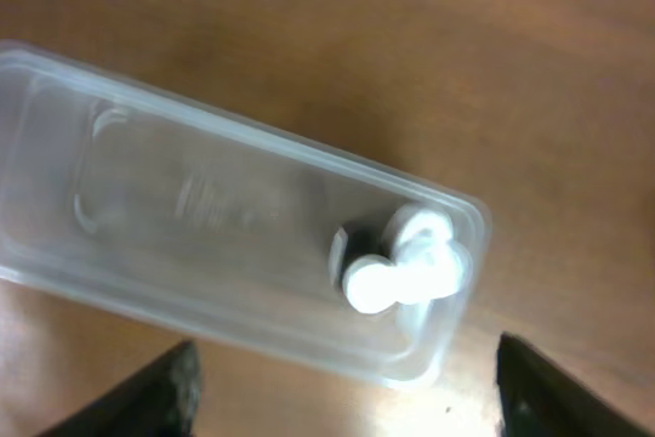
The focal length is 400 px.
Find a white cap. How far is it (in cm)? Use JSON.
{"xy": [370, 277], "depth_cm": 23.3}
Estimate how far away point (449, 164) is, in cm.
34.8
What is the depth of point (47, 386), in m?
0.35
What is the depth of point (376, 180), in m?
0.34
